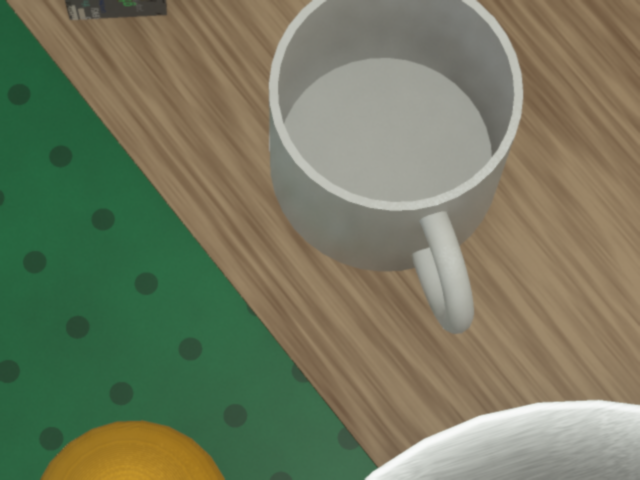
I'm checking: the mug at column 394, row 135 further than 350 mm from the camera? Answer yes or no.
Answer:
yes
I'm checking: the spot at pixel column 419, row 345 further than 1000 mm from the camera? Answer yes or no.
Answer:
no
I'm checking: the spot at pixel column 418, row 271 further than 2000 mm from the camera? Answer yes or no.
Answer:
no
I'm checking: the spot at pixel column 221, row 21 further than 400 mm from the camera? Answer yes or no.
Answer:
yes
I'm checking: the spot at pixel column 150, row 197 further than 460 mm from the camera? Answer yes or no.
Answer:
yes
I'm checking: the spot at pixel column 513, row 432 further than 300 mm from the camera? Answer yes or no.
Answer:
yes
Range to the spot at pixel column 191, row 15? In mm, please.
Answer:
750
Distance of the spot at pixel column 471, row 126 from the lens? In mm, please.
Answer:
735
